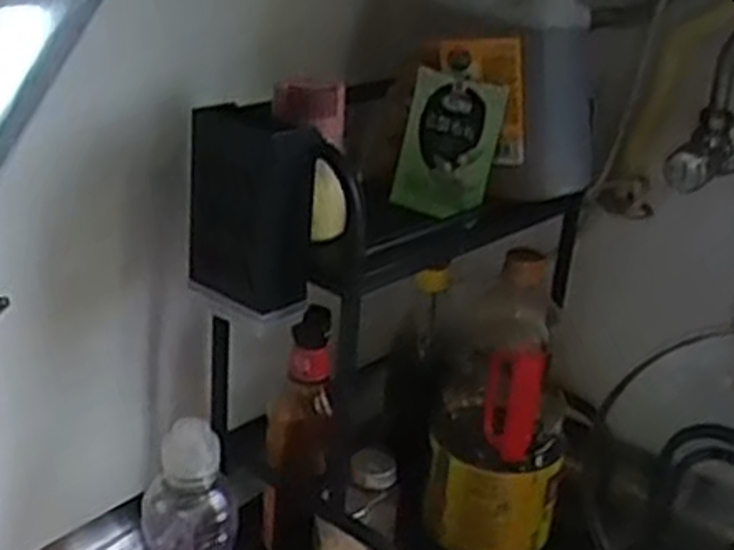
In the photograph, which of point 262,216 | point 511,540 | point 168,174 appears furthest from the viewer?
point 511,540

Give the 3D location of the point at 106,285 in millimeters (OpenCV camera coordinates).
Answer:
(-197, 8, 755)

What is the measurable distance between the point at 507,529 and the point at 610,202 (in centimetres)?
31.0

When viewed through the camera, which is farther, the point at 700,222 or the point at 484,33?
the point at 700,222

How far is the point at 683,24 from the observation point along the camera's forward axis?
2.648 ft

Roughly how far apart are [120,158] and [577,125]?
34.1 cm

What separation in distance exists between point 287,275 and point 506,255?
0.799ft

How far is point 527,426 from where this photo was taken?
0.87 meters

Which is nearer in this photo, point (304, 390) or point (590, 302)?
point (304, 390)

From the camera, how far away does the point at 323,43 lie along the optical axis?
0.83m

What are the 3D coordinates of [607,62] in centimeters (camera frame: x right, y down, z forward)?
(20.8, -18.4, 86.4)

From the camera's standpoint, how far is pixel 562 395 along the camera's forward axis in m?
0.91

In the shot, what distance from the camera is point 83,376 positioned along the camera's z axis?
2.577 feet

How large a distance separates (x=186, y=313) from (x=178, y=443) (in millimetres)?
140

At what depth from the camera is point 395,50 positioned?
85.4 cm

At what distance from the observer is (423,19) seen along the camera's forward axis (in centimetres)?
82.0

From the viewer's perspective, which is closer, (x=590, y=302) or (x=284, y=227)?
(x=284, y=227)

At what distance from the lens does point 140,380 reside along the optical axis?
816 mm

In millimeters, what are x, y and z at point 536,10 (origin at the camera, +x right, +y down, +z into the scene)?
(126, -196, 742)

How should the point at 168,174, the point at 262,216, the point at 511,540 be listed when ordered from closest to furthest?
the point at 262,216, the point at 168,174, the point at 511,540

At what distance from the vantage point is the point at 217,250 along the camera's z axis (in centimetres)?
68.3

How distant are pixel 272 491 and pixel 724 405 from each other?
42.0 centimetres

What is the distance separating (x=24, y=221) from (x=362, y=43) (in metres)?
0.34
